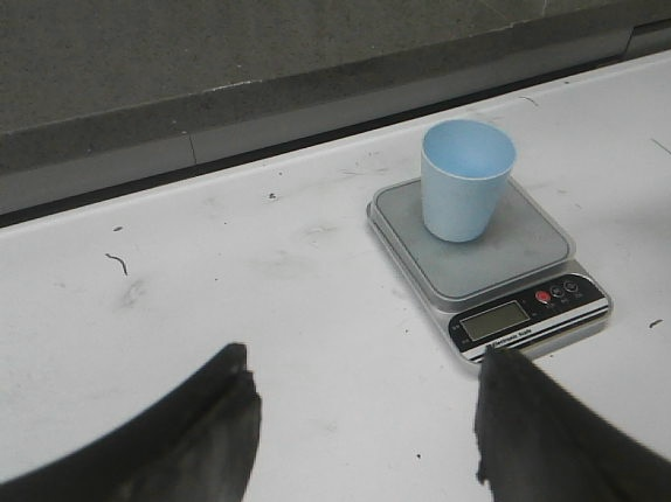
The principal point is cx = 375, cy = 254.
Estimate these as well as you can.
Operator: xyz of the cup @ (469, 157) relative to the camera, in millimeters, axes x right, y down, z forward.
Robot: (79, -81, 480)
